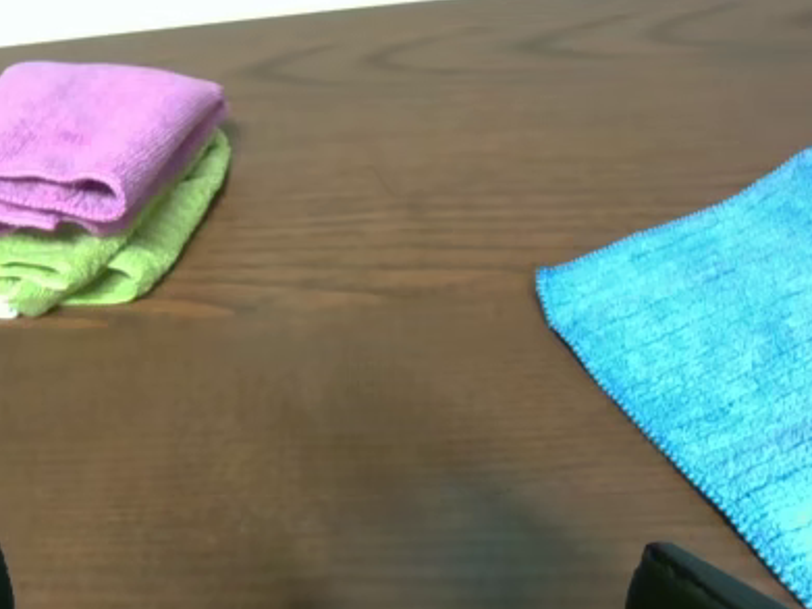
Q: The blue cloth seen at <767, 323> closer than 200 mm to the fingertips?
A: no
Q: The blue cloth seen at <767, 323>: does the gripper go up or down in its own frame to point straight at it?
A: down
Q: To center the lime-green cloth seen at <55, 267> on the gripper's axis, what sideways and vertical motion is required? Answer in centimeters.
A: 11.7 cm to the left; 3.4 cm down
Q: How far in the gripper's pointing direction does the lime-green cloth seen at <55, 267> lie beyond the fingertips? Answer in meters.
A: 0.219 m
